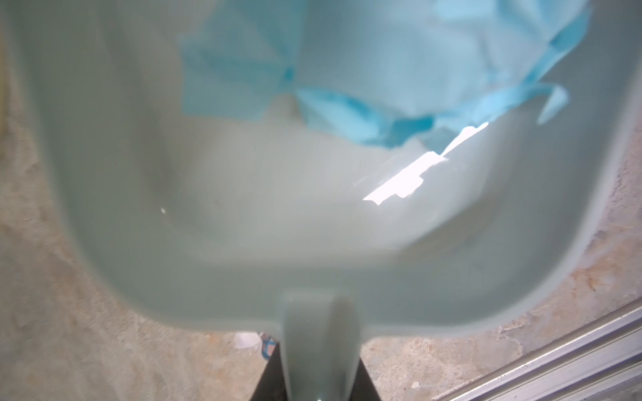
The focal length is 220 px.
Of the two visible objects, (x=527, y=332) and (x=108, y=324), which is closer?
(x=527, y=332)

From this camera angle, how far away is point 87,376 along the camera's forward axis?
248mm

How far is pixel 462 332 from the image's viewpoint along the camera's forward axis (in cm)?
18.3

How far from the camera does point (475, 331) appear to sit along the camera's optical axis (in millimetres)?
186

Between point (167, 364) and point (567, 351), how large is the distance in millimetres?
372

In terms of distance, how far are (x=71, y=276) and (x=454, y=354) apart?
37.0 cm

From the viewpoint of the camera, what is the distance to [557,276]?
17.0cm

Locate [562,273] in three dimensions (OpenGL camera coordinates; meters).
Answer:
(0.190, -0.043, -0.170)

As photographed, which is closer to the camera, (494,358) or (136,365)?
(494,358)

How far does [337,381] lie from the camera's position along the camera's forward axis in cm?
7.4

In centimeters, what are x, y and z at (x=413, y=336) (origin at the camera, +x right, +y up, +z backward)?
(8.6, -9.7, -18.8)

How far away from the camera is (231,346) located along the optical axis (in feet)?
0.724

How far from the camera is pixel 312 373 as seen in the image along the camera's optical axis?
7.8 cm

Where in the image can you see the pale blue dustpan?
[243, 226]

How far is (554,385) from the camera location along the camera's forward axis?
7.73 inches

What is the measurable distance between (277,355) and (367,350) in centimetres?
16.6

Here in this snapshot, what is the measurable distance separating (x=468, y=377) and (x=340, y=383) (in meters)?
0.209
